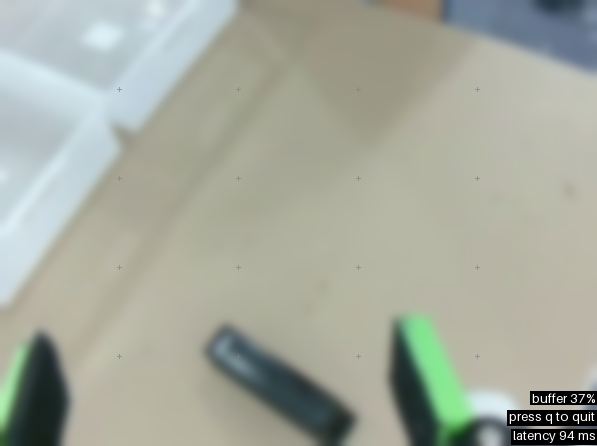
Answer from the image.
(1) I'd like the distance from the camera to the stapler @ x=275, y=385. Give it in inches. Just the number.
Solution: 15.4
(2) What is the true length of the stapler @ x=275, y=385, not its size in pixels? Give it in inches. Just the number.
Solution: 4.7
